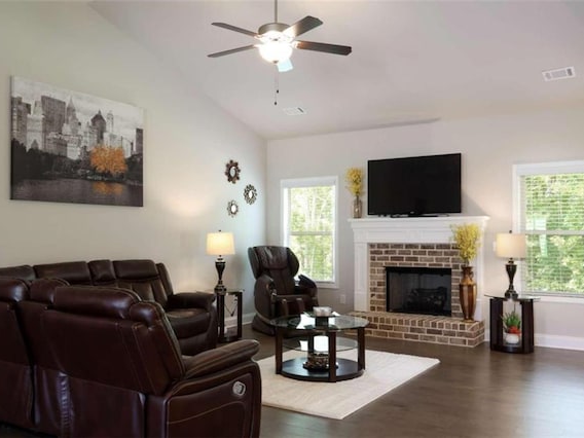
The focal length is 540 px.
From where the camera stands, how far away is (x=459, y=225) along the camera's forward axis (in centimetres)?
659

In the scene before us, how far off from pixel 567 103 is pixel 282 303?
13.3 ft

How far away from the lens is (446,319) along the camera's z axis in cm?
654

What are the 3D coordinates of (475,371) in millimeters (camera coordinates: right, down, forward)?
(1736, 1444, 5074)

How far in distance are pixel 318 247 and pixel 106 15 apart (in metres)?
4.17

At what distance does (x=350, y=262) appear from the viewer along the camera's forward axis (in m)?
7.71

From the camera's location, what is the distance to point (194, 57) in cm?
642

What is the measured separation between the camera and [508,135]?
6524 millimetres

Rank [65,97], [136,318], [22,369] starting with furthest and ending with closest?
1. [65,97]
2. [22,369]
3. [136,318]

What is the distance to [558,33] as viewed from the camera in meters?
4.85

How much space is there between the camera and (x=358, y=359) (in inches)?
200

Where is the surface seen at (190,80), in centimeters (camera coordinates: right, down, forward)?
(-130, -178, 700)

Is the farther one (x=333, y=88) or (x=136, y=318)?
(x=333, y=88)

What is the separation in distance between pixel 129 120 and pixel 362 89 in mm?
2767

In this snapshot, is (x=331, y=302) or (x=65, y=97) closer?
(x=65, y=97)

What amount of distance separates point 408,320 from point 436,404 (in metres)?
2.57

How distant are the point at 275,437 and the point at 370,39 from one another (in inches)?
154

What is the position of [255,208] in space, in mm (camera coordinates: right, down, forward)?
(-553, -164, 8224)

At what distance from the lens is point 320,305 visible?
7778mm

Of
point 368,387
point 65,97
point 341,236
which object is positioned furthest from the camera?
point 341,236

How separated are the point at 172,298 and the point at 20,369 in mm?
2639

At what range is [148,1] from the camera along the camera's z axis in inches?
219

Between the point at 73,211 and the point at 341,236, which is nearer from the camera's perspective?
the point at 73,211
